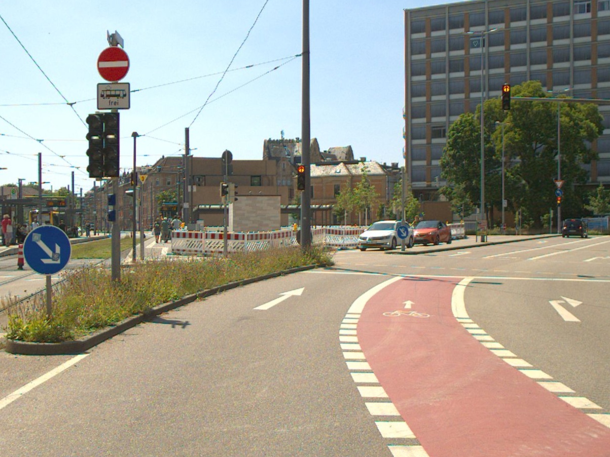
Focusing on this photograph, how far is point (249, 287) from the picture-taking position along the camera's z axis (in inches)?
755

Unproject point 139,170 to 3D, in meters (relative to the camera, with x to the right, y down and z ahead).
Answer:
(-6.83, -2.29, 33.53)

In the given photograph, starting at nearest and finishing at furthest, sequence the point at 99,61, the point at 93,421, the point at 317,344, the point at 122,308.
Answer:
the point at 93,421 → the point at 317,344 → the point at 122,308 → the point at 99,61

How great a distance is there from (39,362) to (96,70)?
6.49 meters

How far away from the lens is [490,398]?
298 inches

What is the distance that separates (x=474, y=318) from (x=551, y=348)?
335 centimetres

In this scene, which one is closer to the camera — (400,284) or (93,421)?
(93,421)

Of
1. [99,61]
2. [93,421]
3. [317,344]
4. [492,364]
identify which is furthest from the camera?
[99,61]

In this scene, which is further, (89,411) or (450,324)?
(450,324)

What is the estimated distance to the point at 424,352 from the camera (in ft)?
33.4

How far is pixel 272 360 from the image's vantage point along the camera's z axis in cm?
937

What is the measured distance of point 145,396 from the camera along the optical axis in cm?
729

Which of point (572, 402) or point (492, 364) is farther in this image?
point (492, 364)

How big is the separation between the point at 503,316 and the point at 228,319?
4768 millimetres

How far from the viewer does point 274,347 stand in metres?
10.2

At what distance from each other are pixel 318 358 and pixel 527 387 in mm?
2441

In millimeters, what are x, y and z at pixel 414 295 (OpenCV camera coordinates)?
(2374, 1389, 17996)

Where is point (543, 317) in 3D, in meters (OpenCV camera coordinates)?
(4.11, 1.46, 14.41)

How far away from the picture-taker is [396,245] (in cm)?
3774

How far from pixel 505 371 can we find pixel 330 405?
8.58 ft

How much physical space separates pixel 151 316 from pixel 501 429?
7.43 metres

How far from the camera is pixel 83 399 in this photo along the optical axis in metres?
7.13

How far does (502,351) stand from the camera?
10360mm
